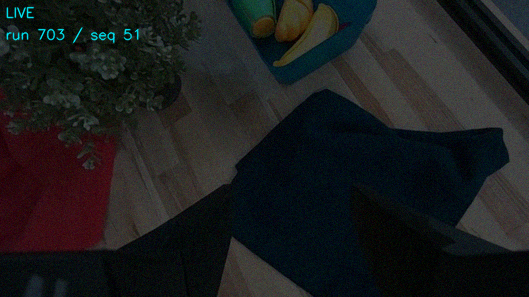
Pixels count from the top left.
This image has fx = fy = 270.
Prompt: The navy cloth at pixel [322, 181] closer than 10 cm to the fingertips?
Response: no

